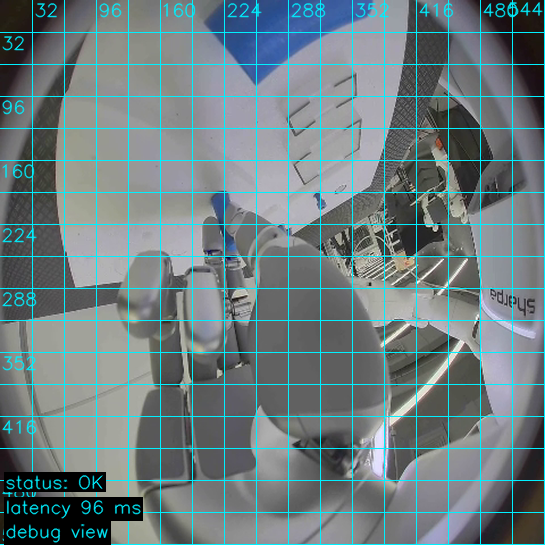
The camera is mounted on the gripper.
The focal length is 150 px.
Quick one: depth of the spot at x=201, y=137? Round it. approximately 0.08 m
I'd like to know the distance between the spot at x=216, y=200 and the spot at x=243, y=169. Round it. approximately 0.03 m
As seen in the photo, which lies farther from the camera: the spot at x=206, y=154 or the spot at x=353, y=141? the spot at x=353, y=141
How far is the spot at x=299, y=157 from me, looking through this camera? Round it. approximately 0.12 m
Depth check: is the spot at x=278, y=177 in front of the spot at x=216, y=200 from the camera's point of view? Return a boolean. false
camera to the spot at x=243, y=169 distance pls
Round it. approximately 0.13 m
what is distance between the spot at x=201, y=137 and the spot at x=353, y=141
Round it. approximately 0.14 m
